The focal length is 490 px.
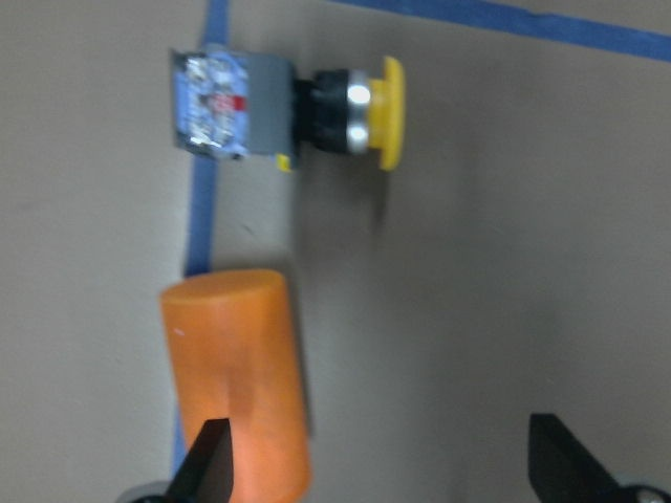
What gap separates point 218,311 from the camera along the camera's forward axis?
161mm

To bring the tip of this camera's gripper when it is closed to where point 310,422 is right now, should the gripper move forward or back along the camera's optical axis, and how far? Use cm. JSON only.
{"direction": "forward", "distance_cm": 5.5}

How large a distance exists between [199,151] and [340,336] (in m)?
0.096

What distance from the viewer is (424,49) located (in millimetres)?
194

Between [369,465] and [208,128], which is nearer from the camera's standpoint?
[208,128]

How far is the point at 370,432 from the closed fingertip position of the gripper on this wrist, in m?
0.062

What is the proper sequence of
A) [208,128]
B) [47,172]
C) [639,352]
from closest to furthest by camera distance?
1. [208,128]
2. [47,172]
3. [639,352]

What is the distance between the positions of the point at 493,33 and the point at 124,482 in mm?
247

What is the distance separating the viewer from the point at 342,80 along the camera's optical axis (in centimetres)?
16.5

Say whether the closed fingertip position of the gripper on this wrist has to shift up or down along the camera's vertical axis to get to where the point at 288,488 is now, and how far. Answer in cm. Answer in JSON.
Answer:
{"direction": "down", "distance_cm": 3.2}

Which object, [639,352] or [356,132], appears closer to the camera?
[356,132]

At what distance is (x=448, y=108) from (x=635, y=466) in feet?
0.616

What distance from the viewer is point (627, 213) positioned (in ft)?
0.684

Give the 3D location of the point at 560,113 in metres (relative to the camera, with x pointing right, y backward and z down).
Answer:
(0.092, -0.201, -0.058)

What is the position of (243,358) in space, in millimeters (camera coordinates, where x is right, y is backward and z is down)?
(-32, -167, 36)

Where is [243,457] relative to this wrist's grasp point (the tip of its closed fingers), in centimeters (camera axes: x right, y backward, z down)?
(-4.6, -1.3, 1.5)

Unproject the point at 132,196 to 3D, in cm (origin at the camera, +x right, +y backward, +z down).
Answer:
(-8.3, -19.6, -2.3)

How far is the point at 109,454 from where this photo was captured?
212mm

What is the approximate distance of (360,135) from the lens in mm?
167

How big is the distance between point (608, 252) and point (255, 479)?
0.565 feet

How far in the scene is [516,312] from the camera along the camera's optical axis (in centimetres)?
21.3

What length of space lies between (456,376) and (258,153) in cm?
12.9

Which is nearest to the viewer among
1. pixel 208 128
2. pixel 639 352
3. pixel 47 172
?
pixel 208 128

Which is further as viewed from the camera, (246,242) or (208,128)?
(246,242)

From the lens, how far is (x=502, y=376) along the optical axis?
21.7cm

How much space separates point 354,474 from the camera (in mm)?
220

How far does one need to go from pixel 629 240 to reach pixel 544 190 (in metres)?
0.045
